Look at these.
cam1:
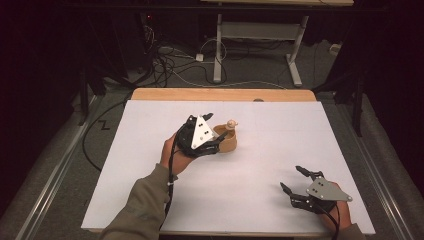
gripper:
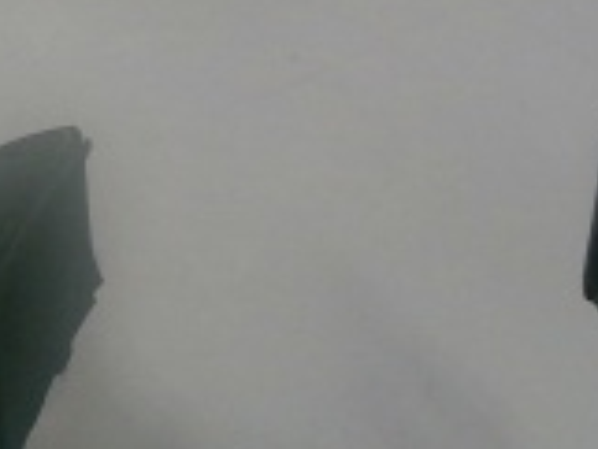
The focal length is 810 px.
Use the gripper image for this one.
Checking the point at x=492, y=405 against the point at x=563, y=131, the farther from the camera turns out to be the point at x=563, y=131.
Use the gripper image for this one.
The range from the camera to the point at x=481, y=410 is 6.4 inches.
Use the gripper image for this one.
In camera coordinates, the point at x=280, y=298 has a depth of 6.4 inches.
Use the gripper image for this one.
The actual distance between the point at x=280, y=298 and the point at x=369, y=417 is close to 1.1 inches.
